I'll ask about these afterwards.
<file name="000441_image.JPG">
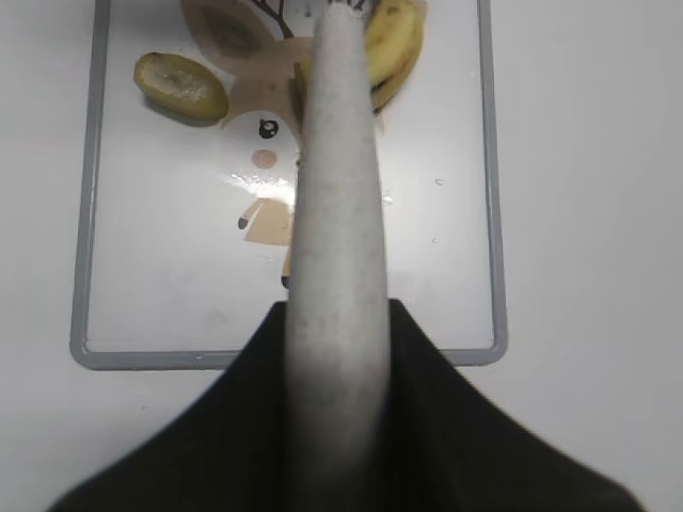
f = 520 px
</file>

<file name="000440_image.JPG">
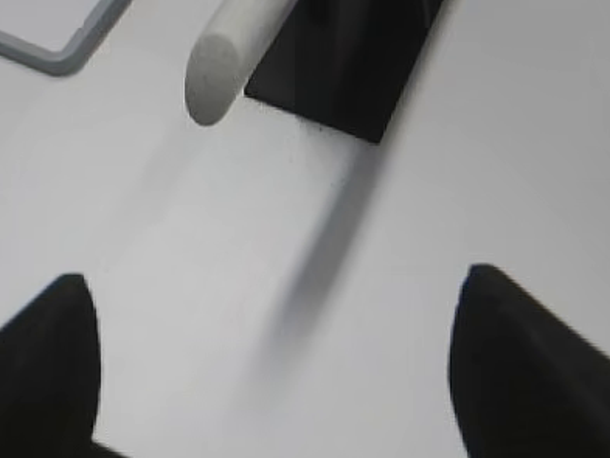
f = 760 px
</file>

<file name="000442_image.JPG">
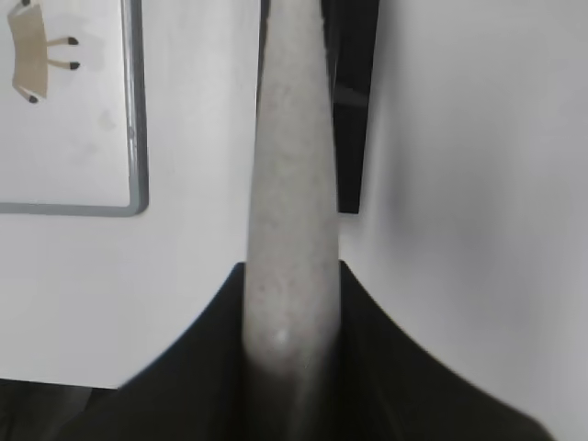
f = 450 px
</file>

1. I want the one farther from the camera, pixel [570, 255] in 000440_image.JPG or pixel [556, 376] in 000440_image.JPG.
pixel [570, 255] in 000440_image.JPG
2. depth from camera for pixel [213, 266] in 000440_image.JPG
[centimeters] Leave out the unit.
36
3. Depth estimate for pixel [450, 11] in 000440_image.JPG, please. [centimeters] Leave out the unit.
43
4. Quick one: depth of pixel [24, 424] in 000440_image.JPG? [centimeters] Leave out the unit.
9
